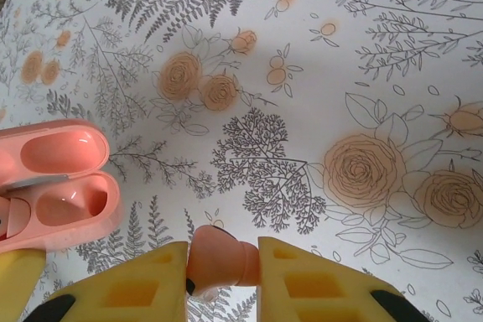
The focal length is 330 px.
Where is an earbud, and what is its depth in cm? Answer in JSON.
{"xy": [220, 261], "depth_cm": 8.3}
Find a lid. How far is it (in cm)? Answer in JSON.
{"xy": [1, 160], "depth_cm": 11.0}
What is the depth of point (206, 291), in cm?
8.8
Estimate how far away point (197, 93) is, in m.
0.242
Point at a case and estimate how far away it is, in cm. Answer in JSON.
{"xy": [27, 186], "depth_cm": 11.8}
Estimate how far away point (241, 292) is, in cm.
19.0
